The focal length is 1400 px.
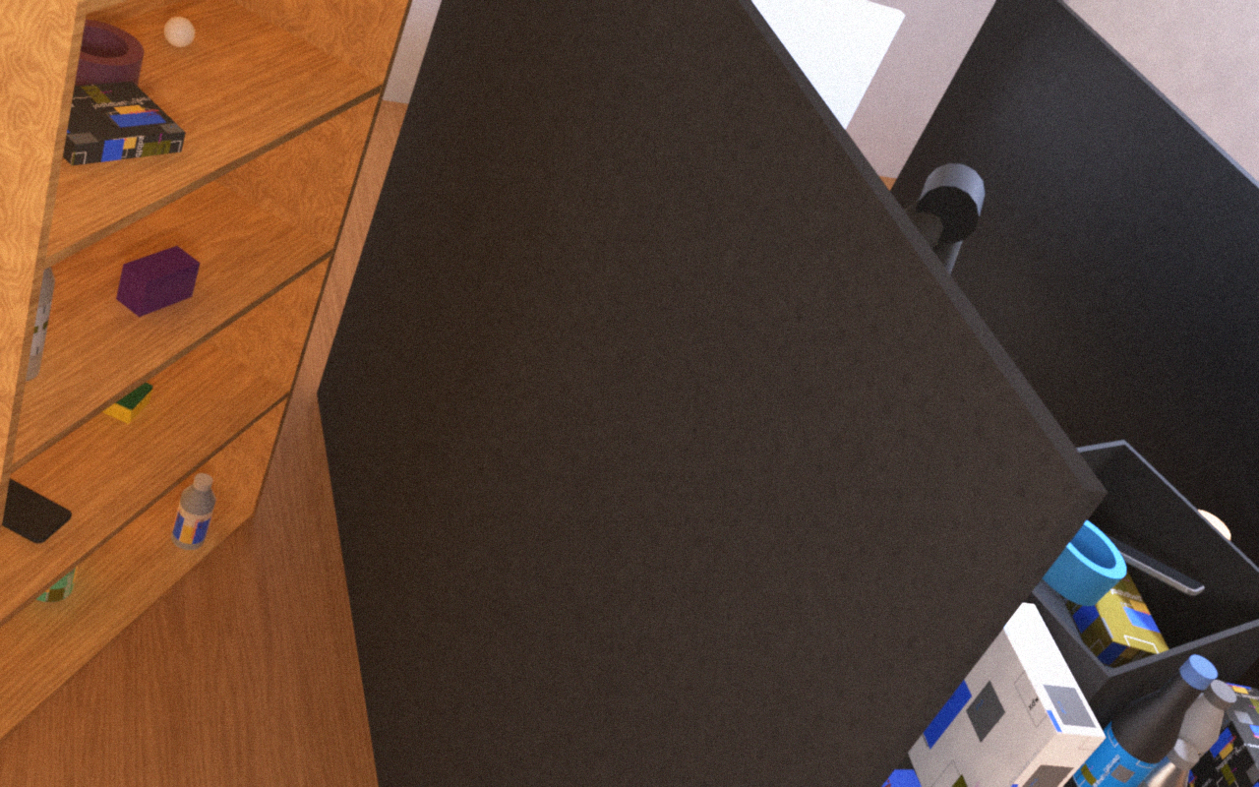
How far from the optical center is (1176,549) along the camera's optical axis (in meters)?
1.772

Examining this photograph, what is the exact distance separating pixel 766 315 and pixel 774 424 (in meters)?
0.107

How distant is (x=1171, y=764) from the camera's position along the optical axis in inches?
57.13

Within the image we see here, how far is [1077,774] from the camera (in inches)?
57.90

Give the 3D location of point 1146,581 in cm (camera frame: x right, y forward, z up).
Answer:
(66.7, 180.9, -24.3)

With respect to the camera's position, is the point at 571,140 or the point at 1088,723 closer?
the point at 1088,723

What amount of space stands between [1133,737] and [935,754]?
0.198 m

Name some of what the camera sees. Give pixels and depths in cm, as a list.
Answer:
- bottle (1144,730): 140.5 cm

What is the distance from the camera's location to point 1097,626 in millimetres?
1589

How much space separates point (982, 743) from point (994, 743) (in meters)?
0.020

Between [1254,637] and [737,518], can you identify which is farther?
[1254,637]

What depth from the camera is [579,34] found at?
5.935ft

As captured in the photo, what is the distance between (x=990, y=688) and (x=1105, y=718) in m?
0.232

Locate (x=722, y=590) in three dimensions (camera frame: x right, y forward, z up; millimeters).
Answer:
(88, 1321, -186)

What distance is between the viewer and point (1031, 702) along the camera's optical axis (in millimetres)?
1306

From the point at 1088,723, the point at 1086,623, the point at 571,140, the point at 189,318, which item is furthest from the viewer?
the point at 189,318

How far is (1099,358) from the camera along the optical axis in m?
2.347

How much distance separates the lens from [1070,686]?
1.329 meters
